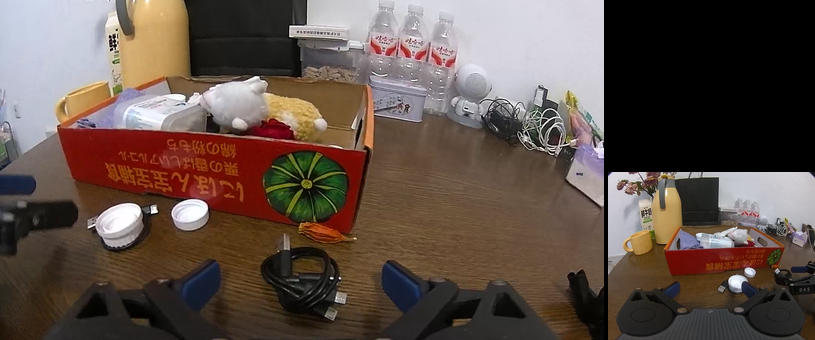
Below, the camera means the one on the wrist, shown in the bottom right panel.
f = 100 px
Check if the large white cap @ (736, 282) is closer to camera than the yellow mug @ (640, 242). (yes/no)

yes

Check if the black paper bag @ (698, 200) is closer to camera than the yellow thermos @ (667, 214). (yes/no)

no

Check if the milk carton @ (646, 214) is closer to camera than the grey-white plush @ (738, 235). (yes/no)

no

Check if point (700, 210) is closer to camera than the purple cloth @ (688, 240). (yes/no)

no

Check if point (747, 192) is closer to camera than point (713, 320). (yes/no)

no

